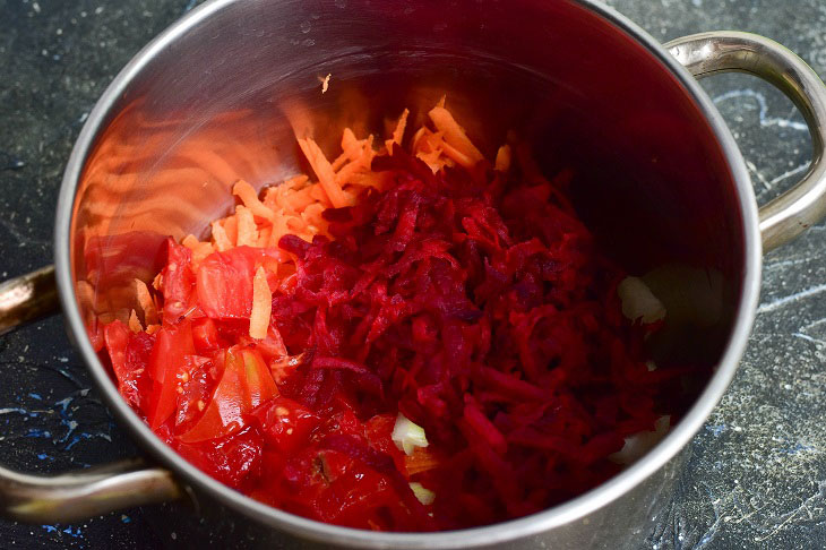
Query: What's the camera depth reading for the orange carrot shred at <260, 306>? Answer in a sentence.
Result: It's 15 in away.
